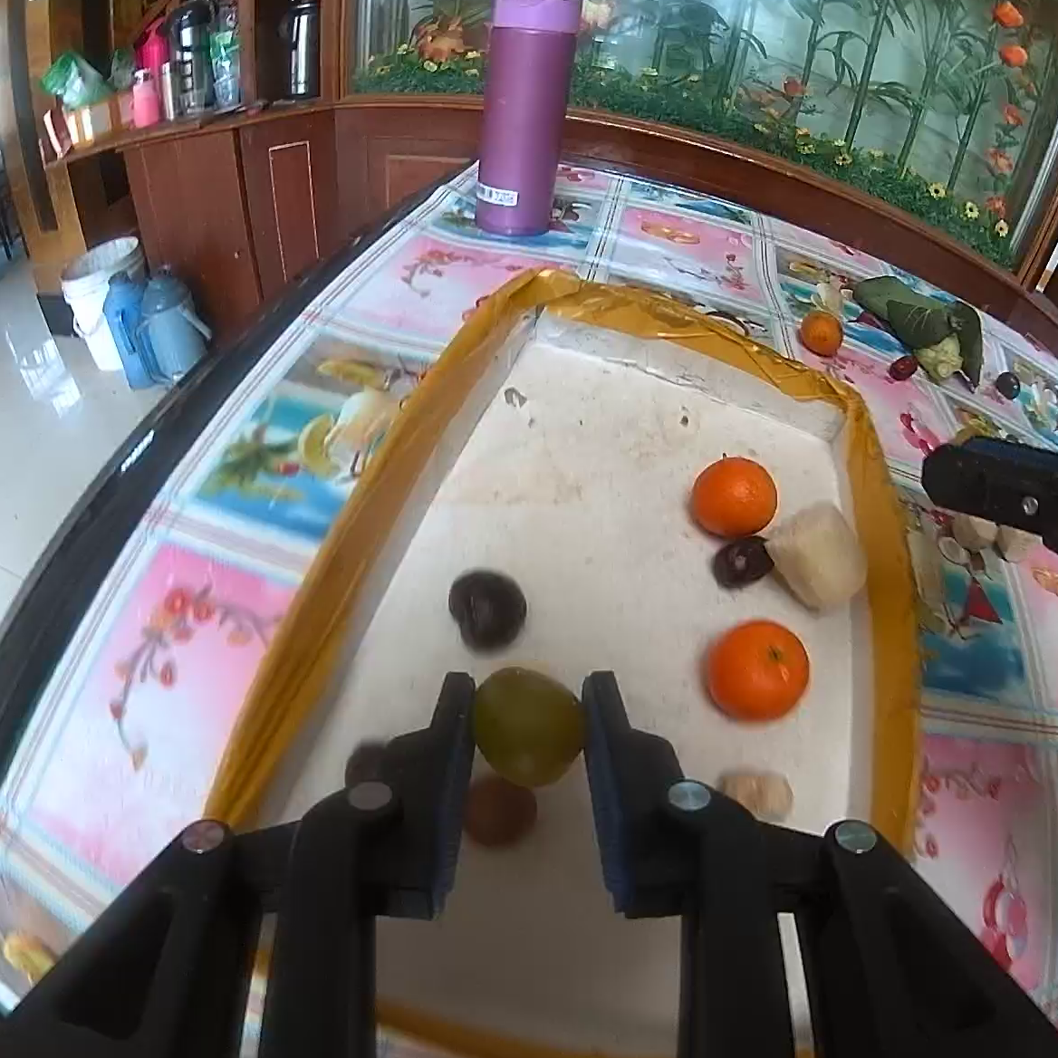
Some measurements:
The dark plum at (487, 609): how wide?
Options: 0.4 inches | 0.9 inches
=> 0.9 inches
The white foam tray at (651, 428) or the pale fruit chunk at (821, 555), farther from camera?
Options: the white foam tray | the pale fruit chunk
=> the white foam tray
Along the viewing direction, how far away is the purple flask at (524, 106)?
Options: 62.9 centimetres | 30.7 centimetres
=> 30.7 centimetres
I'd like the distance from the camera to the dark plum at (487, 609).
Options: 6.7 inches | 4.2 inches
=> 6.7 inches
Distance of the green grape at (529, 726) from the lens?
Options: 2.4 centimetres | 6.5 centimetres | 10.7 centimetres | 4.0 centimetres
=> 10.7 centimetres
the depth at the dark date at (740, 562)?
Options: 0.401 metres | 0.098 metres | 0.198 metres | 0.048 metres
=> 0.198 metres
